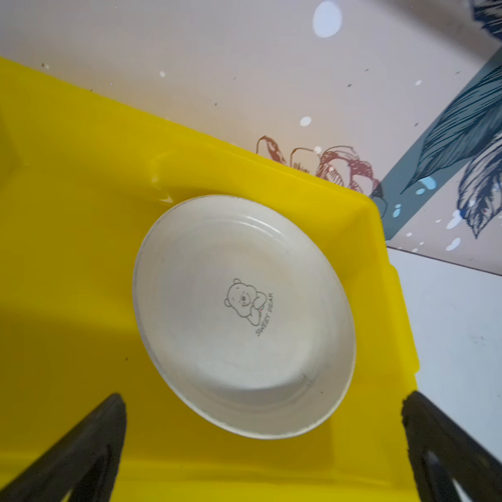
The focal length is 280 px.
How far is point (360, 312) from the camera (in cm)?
26.6
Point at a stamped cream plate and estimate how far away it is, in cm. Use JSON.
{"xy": [244, 314], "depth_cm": 24.4}
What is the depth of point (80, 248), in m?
0.26
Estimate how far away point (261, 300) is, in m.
0.26
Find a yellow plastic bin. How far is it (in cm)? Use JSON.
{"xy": [21, 178], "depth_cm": 26.6}
